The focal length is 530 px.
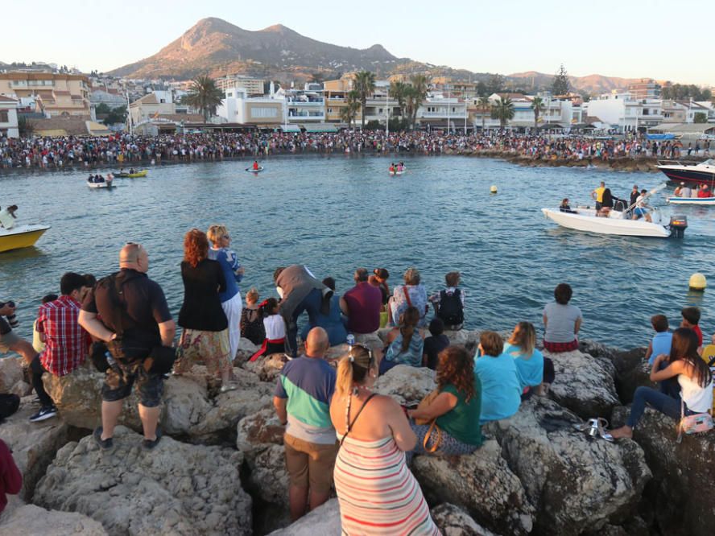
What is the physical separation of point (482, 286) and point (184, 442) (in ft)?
41.8

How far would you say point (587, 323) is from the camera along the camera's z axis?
1404cm

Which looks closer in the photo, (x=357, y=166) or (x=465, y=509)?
(x=465, y=509)

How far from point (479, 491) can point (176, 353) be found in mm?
3782

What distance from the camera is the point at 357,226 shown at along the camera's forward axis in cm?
2683

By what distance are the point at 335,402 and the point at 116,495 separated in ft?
8.40

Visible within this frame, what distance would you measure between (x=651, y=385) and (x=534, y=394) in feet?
6.69

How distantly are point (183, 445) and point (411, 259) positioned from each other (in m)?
15.4

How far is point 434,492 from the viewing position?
17.0ft

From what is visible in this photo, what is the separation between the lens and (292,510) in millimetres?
4938

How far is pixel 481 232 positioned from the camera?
25.4 metres

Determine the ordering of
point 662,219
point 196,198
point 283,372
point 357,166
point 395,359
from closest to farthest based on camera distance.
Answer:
point 283,372 < point 395,359 < point 662,219 < point 196,198 < point 357,166

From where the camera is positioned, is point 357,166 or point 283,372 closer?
point 283,372

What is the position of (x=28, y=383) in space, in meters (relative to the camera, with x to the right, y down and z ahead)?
(-4.56, 1.60, 7.39)

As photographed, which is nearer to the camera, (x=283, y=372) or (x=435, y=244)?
(x=283, y=372)

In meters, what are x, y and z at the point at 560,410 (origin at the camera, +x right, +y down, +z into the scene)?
(2.44, 1.72, 6.32)

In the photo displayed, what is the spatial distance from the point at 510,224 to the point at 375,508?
25.0 metres

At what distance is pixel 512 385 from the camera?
558 cm

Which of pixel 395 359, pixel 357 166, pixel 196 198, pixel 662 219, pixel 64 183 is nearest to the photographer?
pixel 395 359

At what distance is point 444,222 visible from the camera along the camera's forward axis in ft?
90.9

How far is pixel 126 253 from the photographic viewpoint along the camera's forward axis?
197 inches

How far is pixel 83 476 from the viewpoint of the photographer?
5072 millimetres

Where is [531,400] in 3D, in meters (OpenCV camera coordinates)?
(2.12, 1.62, 6.42)
